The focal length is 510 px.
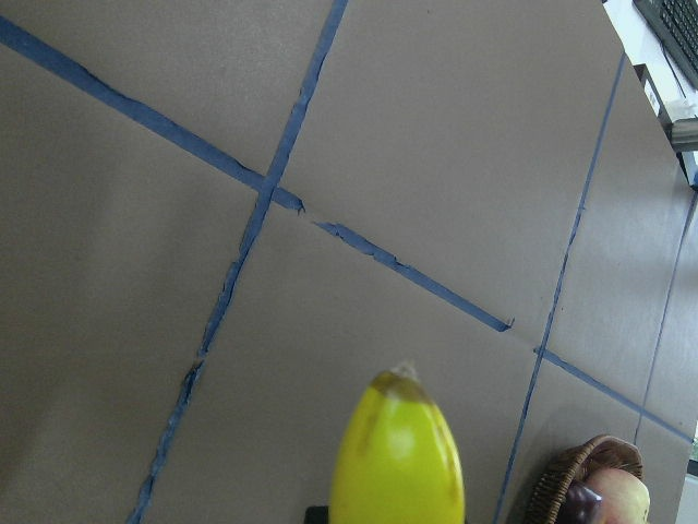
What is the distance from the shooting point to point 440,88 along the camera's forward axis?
40.2 cm

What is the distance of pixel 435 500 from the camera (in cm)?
13.2

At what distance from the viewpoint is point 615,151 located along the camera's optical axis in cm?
64.6

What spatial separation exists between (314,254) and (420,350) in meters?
0.140

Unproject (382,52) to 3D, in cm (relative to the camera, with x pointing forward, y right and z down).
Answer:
(35.6, 2.3, -14.8)

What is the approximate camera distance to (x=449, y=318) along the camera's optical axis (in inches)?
17.36

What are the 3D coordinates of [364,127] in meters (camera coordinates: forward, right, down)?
(0.351, 0.011, -0.095)

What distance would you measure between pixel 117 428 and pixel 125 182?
0.124 m

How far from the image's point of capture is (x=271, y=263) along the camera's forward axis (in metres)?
0.310

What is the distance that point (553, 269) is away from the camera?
562mm

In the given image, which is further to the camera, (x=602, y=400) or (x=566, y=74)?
(x=602, y=400)

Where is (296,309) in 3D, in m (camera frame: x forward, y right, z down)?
(0.327, -0.034, 0.029)

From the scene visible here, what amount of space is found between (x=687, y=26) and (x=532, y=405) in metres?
0.982

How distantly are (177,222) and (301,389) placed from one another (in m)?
0.138

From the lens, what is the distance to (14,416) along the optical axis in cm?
22.6

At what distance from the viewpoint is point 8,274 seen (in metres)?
0.219

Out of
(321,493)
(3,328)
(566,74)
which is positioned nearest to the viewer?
(3,328)

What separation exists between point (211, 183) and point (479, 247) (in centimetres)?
26.7

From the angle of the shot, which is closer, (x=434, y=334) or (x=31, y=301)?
(x=31, y=301)

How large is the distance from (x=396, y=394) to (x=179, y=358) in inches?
6.75

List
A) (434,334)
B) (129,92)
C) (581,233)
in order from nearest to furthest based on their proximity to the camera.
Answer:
(129,92)
(434,334)
(581,233)

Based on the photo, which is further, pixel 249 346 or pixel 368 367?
pixel 368 367

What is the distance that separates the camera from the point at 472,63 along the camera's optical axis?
0.427 metres
